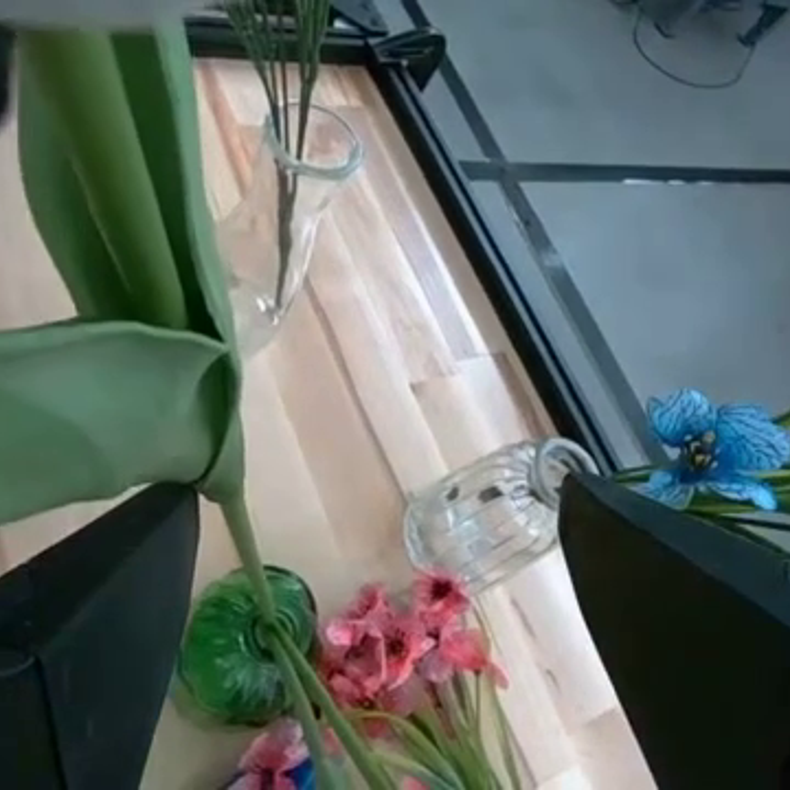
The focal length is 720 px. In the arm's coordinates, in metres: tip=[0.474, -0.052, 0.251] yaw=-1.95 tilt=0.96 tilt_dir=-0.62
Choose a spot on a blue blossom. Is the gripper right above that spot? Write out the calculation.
Blue blossom: at (731, 442)
Where the gripper would land: (163, 721)
Gap right in the image ≈ 0.083 m
Gap up in the image ≈ 0.030 m
Image right, in the arm's axes = (cos(yaw), sin(yaw)) = (cos(-1.95), sin(-1.95)) = (-0.370, -0.929)
Image up, in the arm's axes = (-sin(yaw), cos(yaw)) = (0.929, -0.370)
Move = gap right * image right + gap up * image up = 0.083 * (-0.370, -0.929) + 0.030 * (0.929, -0.370) = (-0.003, -0.088) m
New position = tip + move = (0.474, -0.052) + (-0.003, -0.088) = (0.471, -0.140) m
Distance to move = sqrt((-0.003)^2 + (-0.088)^2) = 0.088 m
Lined up (within 0.02 m)? 0.088 >= 0.02, so no
